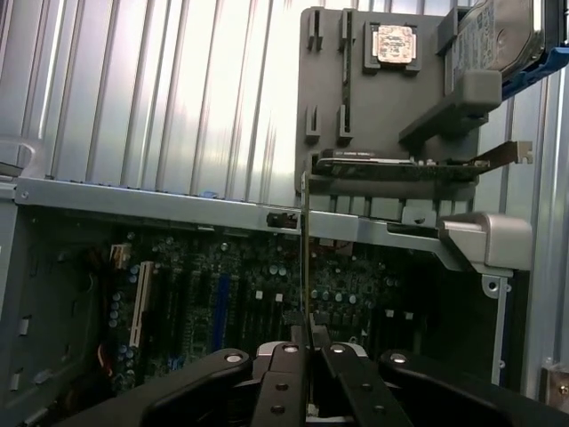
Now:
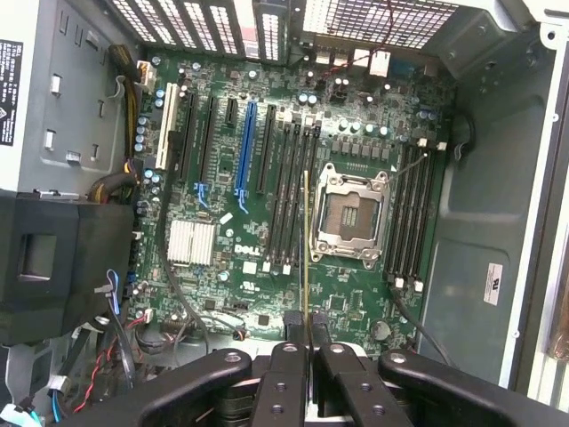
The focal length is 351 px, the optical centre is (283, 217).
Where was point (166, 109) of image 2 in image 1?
[140, 287]
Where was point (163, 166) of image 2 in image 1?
[136, 344]
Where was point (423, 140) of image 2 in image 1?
[390, 312]
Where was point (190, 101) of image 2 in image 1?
[164, 277]
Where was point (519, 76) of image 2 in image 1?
[471, 287]
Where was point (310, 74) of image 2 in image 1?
[279, 248]
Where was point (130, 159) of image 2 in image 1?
[103, 340]
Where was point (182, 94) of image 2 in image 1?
[156, 271]
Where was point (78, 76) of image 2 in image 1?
[49, 299]
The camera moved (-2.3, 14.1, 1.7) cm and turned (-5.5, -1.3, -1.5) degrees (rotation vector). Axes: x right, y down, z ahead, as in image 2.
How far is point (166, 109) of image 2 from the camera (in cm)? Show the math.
Match in image 1: (140, 287)
Lens distortion: small
Without the rotation = (140, 287) rotated by (5.5, 1.3, 1.5) degrees = (150, 249)
Disparity in y = 249 − 109 = 140 px
Pixels from centre = 249 − 217 = 32 px
Depth = (focal length × move down − pixels from centre × move ahead) ÷ disparity = (351 × 14.1 − 32 × 1.7) ÷ 140 = (4949.1 − 54.4) ÷ 140 = 4894.7 ÷ 140 = 35.0 cm
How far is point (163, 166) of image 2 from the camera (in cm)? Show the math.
Match in image 1: (136, 344)
Lens distortion: small
Without the rotation = (136, 344) rotated by (5.5, 1.3, 1.5) degrees = (147, 303)
Disparity in y = 303 − 166 = 137 px
Pixels from centre = 303 − 217 = 86 px
Depth = (focal length × move down − pixels from centre × move ahead) ÷ disparity = (351 × 14.1 − 86 × 1.7) ÷ 137 = (4949.1 − 146.2) ÷ 137 = 4802.9 ÷ 137 = 35.1 cm
